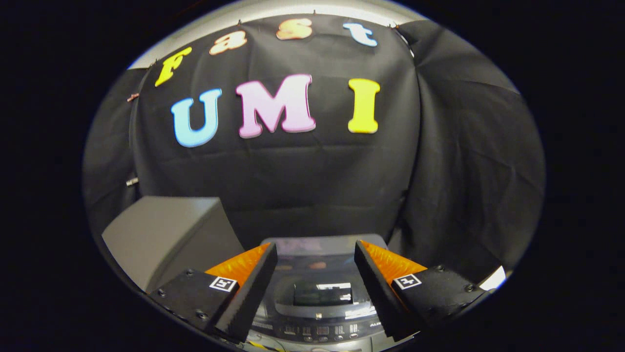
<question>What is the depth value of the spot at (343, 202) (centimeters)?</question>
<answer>around 83.2 centimeters</answer>
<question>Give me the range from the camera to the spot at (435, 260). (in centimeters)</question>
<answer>around 61.1 centimeters</answer>
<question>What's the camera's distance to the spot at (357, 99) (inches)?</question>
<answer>around 24.1 inches</answer>
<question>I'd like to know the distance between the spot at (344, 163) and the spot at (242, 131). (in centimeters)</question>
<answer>around 50.5 centimeters</answer>
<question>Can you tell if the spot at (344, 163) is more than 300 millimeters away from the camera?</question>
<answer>yes</answer>
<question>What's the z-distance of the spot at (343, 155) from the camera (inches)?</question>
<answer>around 28.4 inches</answer>
